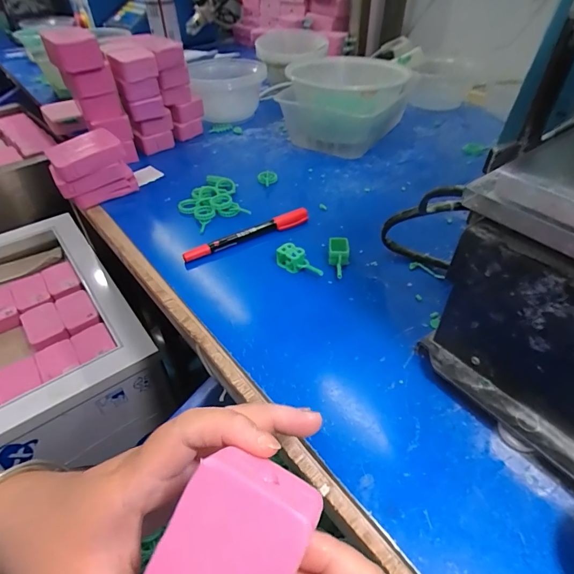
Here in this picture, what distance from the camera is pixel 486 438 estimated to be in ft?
0.776

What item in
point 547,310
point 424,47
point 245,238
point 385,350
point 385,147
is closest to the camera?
point 547,310

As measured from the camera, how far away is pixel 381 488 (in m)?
0.216

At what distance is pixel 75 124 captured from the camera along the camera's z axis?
1.920 ft

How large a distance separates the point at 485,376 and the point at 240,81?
0.516 meters

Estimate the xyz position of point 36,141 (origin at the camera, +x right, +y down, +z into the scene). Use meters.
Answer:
(-0.544, -0.316, 0.834)

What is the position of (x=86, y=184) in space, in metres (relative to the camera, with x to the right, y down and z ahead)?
(-0.216, -0.111, 0.414)

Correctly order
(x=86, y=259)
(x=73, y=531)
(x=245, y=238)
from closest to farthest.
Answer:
(x=73, y=531) → (x=245, y=238) → (x=86, y=259)

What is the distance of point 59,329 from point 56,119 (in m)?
0.329

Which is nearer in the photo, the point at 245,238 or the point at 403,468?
the point at 403,468

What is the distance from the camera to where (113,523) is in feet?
0.530

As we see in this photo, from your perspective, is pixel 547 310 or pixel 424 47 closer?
pixel 547 310

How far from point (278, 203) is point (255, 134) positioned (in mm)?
196

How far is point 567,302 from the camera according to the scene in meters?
0.182

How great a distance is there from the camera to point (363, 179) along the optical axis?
0.479 meters

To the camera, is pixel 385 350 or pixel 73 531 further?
pixel 385 350

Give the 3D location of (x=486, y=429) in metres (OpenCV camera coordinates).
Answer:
(0.125, 0.089, 0.240)

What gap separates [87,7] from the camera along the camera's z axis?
1.013m

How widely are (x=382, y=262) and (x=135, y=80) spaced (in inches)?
14.54

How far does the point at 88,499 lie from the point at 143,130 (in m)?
0.481

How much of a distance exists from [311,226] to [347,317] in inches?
5.25

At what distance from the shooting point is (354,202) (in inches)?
17.25

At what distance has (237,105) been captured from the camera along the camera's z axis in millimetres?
599
